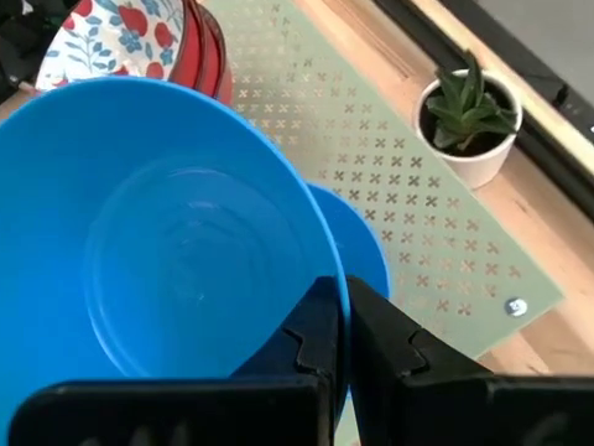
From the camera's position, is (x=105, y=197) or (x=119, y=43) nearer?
(x=105, y=197)

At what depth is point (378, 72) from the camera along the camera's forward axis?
0.408 m

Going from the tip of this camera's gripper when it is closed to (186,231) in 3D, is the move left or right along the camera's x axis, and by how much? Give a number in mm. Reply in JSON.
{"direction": "left", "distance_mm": 52}

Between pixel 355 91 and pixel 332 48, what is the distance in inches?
1.46

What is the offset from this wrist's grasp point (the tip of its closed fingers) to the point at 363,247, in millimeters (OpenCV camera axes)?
(18, -8, 77)

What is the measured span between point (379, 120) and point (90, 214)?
17.6 cm

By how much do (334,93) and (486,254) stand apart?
138 millimetres

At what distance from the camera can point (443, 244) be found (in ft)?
0.724

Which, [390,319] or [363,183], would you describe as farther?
[363,183]

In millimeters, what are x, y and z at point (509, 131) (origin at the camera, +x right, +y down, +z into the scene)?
(143, -61, 266)

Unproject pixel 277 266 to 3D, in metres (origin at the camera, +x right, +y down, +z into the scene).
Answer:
(-0.006, 0.015, 0.134)

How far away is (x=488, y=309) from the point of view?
20.6 centimetres

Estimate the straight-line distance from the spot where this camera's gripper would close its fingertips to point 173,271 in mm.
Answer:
68

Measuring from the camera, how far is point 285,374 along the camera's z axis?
0.058 m

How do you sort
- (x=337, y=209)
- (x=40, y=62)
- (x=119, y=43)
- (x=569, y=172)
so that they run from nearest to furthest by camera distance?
(x=337, y=209) → (x=119, y=43) → (x=569, y=172) → (x=40, y=62)

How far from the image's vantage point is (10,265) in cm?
12.1

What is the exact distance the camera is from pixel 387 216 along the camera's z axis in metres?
0.234

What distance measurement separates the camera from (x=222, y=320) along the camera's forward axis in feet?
0.467

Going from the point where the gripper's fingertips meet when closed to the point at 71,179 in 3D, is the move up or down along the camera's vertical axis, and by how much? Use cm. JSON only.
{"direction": "up", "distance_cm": 3.3}

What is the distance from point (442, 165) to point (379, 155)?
0.037 meters

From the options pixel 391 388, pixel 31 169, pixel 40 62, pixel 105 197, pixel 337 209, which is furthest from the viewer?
pixel 40 62

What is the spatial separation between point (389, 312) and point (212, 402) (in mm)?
52

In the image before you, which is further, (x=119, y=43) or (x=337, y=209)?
(x=119, y=43)

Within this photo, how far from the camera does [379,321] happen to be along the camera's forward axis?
7.6 cm

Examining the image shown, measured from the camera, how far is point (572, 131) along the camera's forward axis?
331 millimetres

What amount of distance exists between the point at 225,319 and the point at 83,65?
216mm

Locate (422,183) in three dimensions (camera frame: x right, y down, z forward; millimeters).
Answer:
(73, -23, 232)
